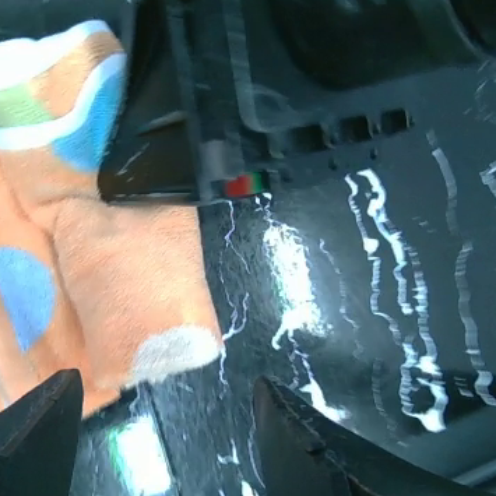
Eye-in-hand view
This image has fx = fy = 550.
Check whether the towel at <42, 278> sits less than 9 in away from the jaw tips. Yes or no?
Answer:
yes
